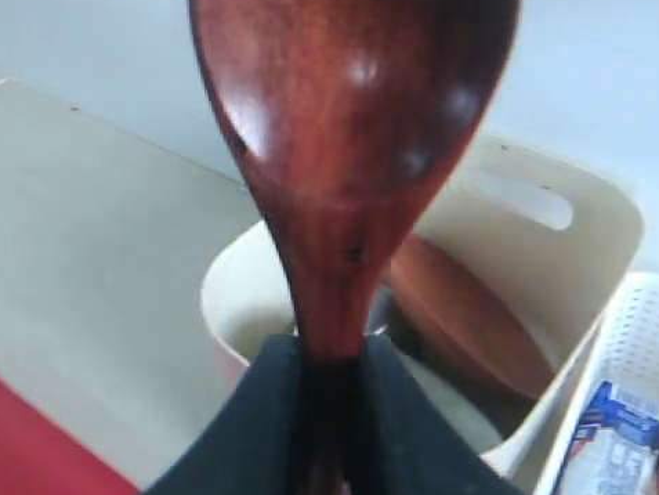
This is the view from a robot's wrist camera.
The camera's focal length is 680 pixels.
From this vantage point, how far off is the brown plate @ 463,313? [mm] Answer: around 450 mm
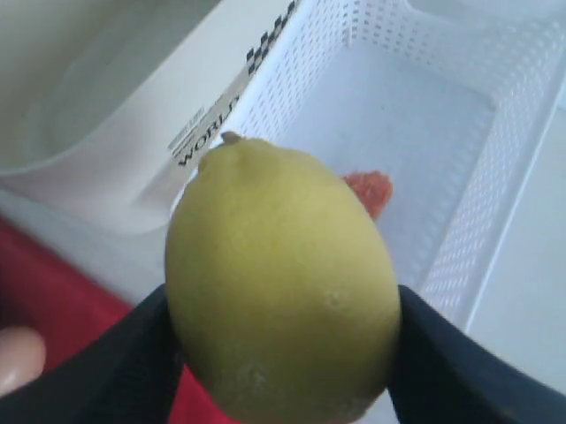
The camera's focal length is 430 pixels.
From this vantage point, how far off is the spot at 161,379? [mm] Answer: around 98 mm
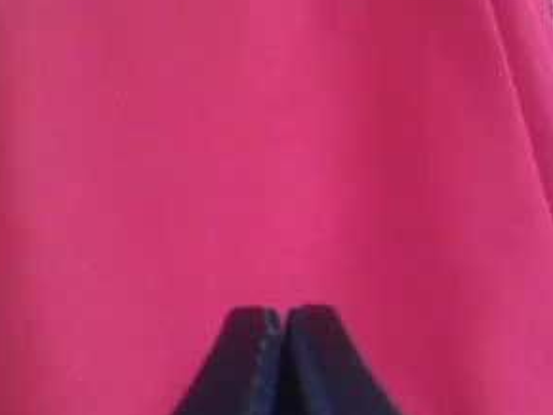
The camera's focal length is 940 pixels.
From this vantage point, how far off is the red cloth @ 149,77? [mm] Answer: around 345 mm
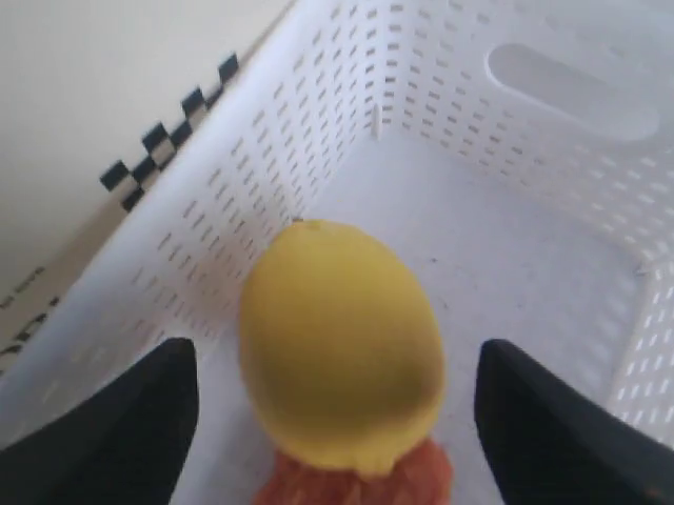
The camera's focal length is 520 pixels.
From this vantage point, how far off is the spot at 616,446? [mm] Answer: around 75 mm
